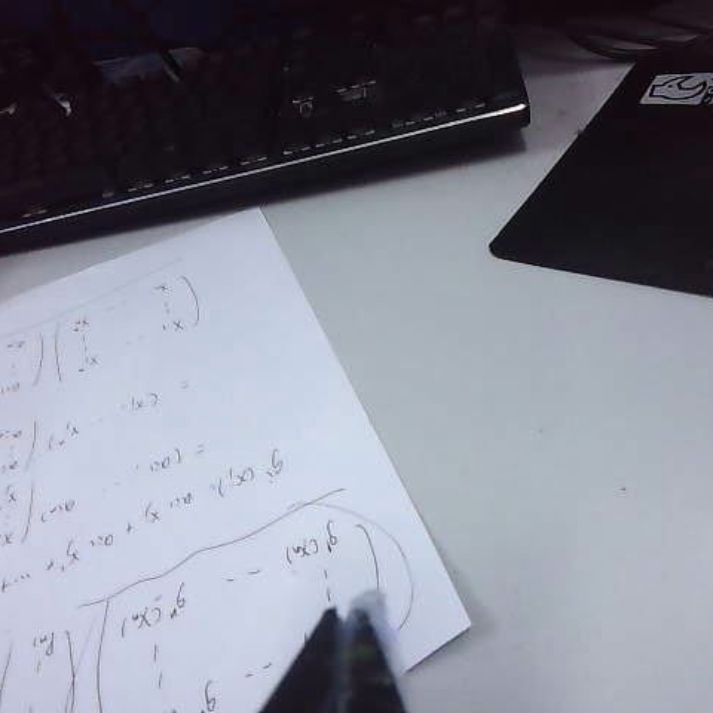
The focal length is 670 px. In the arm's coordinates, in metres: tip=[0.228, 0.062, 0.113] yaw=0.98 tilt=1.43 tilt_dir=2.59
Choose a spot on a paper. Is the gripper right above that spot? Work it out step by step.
Paper: pixel (164, 482)
Spot straight below the gripper: below the image
Offset right in the image ≈ -0.111 m
Offset up in the image ≈ 0.116 m
Image right, in the arm's axes = (cos(yaw), sin(yaw)) = (cos(0.98), sin(0.98)) = (0.557, 0.830)
Image up, in the arm's axes = (-sin(yaw), cos(yaw)) = (-0.830, 0.557)
Move = offset right × image right + offset up × image up = -0.111 × (0.557, 0.830) + 0.116 × (-0.830, 0.557) = (-0.158, -0.028) m
Goal = tip + move = (0.228, 0.062) + (-0.158, -0.028) = (0.070, 0.034) m
Distance to move = √((-0.158)² + (-0.028)²) = 0.160 m
Lined up (within 0.02 m)? 0.160 ≥ 0.02, so no
